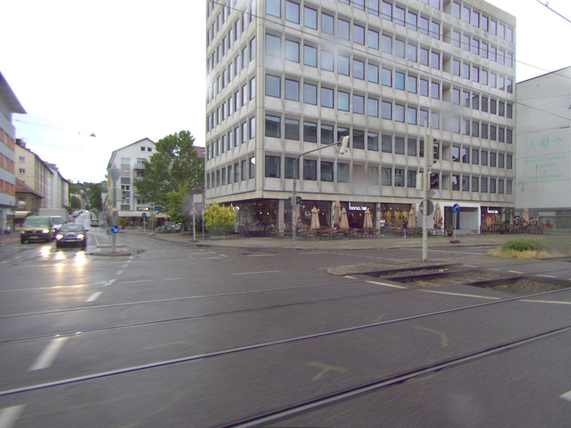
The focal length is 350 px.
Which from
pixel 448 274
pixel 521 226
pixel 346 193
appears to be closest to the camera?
pixel 448 274

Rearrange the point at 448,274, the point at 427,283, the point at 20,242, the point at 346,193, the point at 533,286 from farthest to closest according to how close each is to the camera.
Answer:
the point at 346,193 → the point at 20,242 → the point at 448,274 → the point at 533,286 → the point at 427,283

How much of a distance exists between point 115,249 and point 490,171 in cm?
4489

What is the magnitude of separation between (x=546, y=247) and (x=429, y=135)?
849cm

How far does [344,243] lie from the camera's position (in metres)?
21.8

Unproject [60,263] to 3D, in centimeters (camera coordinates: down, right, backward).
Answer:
(150, -714, -1134)

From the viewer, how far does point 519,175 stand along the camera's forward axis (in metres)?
46.9

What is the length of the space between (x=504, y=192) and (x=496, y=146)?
6110 mm

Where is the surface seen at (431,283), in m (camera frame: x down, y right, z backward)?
(1.47, 3.25, -7.69)

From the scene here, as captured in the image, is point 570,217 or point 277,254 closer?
point 277,254

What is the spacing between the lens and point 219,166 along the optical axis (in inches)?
1487

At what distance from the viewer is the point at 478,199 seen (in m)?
43.9

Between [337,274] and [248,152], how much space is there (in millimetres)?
23063

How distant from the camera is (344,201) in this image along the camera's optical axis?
34074mm

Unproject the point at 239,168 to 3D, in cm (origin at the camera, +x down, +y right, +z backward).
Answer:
(-403, -426, -3277)

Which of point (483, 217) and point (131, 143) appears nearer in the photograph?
point (483, 217)

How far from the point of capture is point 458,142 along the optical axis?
137 feet

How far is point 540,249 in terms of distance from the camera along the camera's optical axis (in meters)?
15.0

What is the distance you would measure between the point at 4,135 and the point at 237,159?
36.9 m

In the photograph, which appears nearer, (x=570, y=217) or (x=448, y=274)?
(x=448, y=274)

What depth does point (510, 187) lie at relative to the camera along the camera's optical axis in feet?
155

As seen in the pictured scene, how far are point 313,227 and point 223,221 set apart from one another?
776 centimetres

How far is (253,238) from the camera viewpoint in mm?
24855
